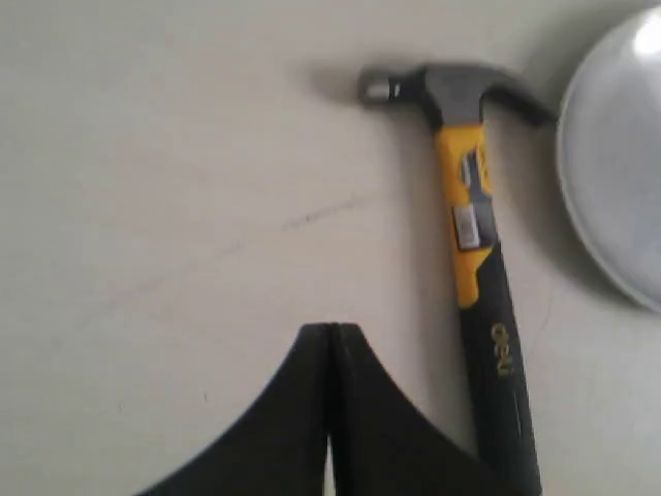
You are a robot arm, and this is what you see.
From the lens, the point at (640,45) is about 30.2 cm away.
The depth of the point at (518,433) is 25.3 cm.
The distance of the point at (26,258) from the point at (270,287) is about 12.6 cm.
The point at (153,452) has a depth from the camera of 26.6 cm.
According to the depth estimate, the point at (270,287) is 27.6 cm from the camera.
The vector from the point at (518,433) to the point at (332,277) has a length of 12.1 cm.
